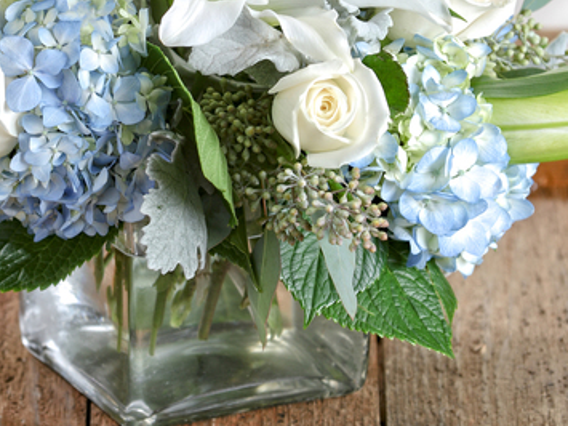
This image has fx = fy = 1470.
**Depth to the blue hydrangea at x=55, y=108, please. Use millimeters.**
630 mm

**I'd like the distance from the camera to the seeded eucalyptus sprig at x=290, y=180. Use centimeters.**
63.9 cm

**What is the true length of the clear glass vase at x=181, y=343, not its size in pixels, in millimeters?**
181 mm

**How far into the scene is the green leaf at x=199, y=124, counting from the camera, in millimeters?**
632 mm

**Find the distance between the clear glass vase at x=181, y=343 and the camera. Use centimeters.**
76.4 cm

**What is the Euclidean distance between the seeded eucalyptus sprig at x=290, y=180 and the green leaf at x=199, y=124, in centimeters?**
4.7 cm

